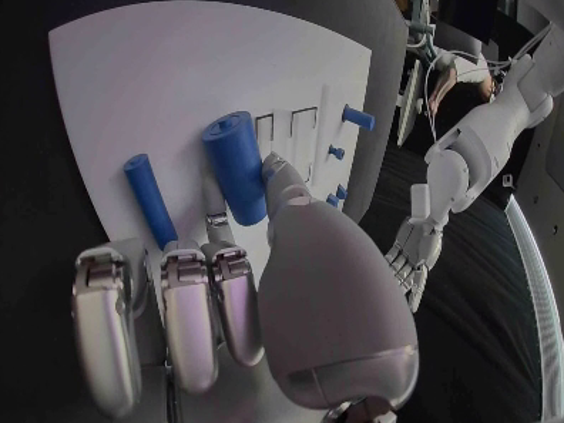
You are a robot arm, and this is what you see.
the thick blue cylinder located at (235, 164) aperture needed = 3.2 cm
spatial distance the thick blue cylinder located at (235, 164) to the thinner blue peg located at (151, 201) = 5.4 cm
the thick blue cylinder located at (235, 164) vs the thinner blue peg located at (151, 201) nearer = The thinner blue peg
